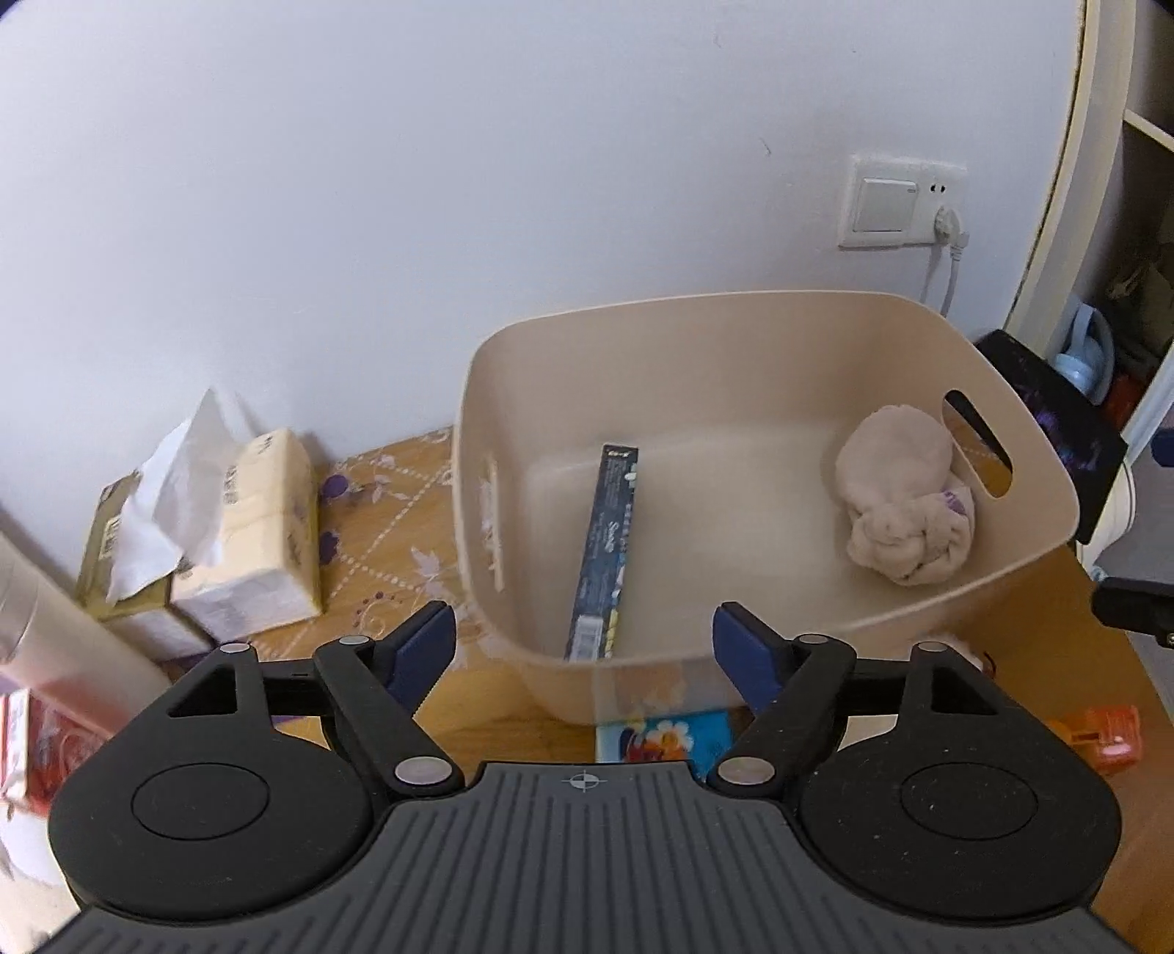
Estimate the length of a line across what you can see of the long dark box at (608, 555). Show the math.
True size: about 2.4 cm
Endpoints: (583, 551), (626, 558)
Size in pixels = sqrt((626 - 583)^2 + (558 - 551)^2) = 44 px
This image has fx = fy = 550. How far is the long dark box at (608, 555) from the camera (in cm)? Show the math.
Depth = focal length * true size / size in pixels = 550 * 2.4 / 44 = 30.0 cm
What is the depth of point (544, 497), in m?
0.354
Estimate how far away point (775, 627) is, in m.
0.290
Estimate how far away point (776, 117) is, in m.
0.306
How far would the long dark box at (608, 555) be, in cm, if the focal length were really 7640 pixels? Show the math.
Depth = focal length * true size / size in pixels = 7640 * 2.4 / 44 = 416.7 cm
